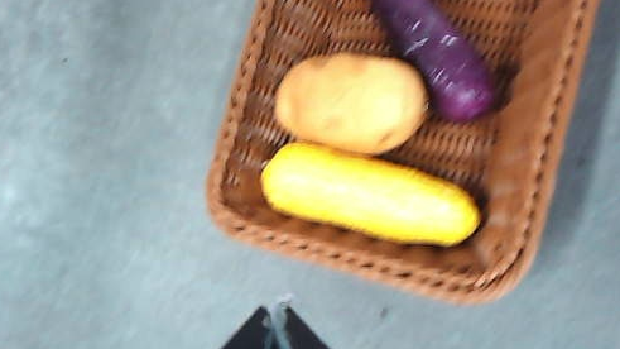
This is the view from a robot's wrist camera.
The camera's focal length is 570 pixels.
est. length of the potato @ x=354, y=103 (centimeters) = 9.1
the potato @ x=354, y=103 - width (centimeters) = 5.5
